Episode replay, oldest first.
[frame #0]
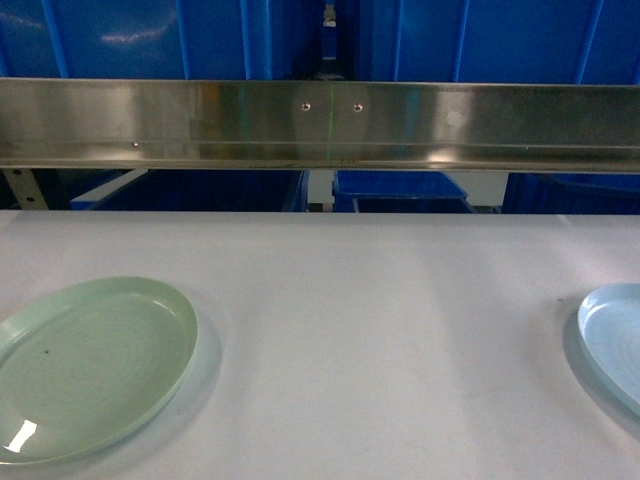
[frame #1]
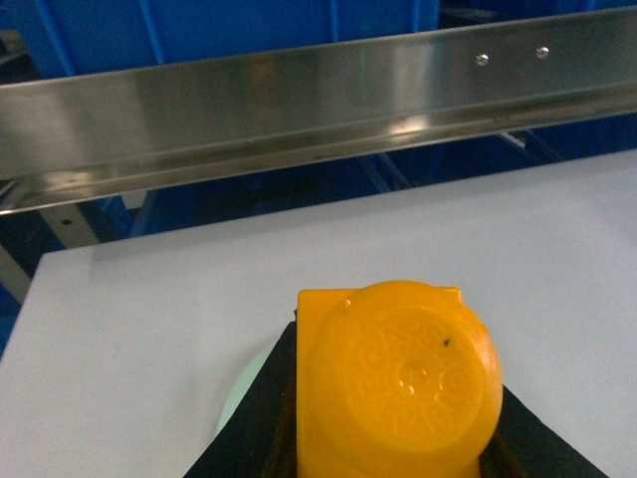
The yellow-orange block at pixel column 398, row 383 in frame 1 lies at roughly 0.059 metres from the camera.
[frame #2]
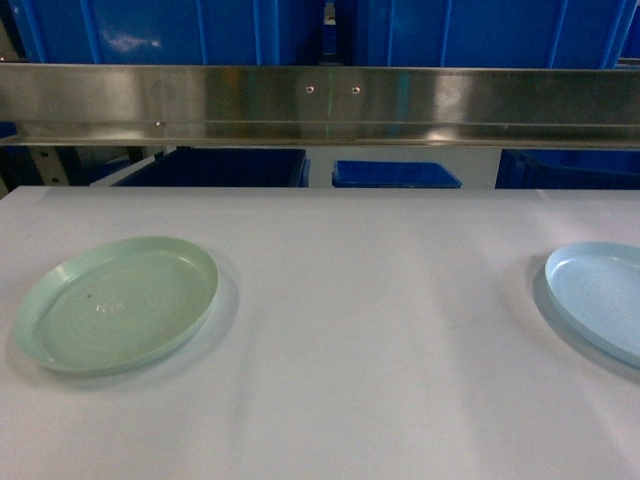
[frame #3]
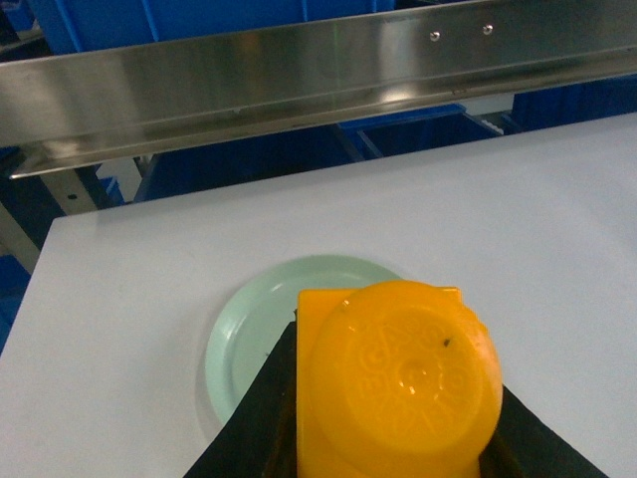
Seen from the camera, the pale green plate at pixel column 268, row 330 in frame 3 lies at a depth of 0.335 metres.
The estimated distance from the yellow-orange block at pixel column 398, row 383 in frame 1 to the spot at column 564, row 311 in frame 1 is 0.346 metres.
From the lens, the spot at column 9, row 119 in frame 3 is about 0.366 metres away.
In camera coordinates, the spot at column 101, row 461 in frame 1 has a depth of 0.275 metres.
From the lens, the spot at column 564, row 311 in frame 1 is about 0.344 metres away.
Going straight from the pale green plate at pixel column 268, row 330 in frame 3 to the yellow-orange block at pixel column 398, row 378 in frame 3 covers 0.286 metres.
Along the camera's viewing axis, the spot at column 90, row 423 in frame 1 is 0.294 metres out.
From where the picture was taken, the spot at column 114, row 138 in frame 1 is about 0.324 metres away.
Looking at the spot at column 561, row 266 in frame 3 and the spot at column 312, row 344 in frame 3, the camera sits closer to the spot at column 312, row 344 in frame 3.
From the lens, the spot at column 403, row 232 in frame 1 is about 0.420 metres away.
